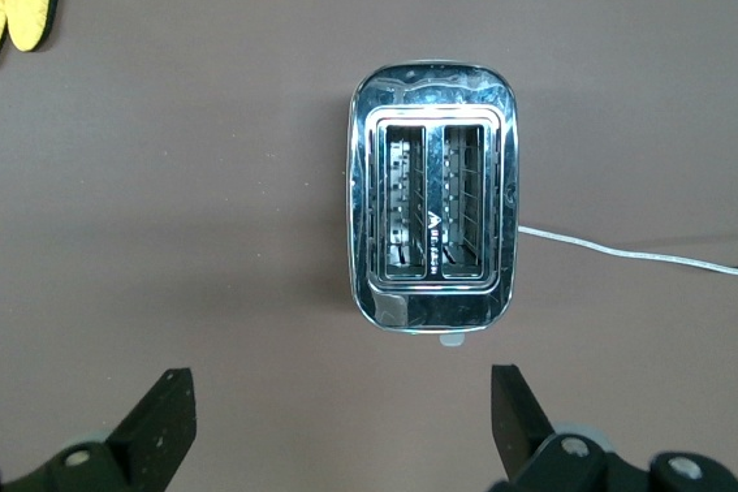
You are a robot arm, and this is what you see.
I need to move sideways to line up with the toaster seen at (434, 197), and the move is 65 millimeters to the right.
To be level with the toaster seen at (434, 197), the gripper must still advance 294 millimeters.
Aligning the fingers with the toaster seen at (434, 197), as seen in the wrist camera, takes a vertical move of 21 millimeters up.
